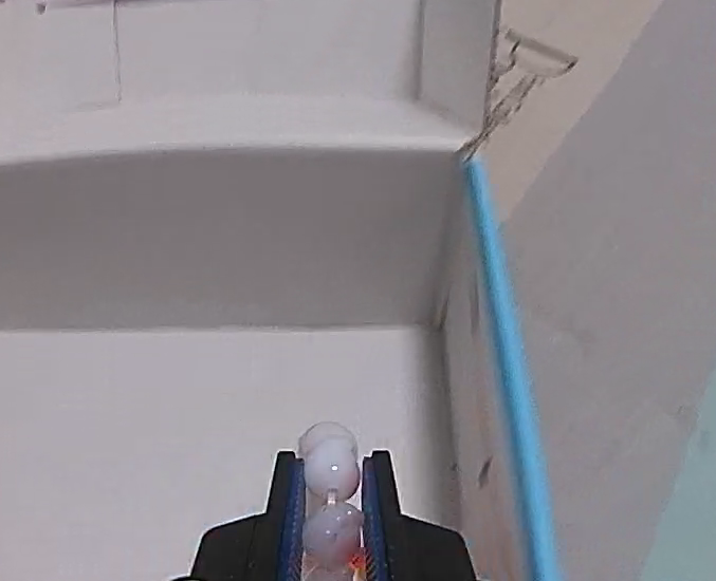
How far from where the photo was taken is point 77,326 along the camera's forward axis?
33.7 centimetres

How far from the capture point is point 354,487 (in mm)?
123

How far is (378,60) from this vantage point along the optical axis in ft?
1.498

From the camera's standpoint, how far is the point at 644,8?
58.7 cm

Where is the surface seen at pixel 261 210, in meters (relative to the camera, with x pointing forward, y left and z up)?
(0.276, 0.041, 0.034)

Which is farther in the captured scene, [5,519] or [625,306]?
[625,306]

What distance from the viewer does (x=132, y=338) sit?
337 millimetres

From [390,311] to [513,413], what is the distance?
150 mm

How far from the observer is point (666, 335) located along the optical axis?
34.1 centimetres

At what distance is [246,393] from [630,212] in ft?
0.880

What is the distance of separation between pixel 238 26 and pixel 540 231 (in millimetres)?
258

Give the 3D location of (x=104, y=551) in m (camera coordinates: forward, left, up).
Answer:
(0.266, 0.116, -0.120)

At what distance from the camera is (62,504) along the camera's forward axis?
0.279 meters

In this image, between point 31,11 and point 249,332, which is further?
point 31,11

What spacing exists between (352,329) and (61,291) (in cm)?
15.4

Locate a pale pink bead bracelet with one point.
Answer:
[335, 546]

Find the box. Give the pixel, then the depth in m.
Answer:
(132,219), 0.277 m

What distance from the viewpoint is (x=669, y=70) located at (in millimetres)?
516

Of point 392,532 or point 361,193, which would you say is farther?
point 361,193
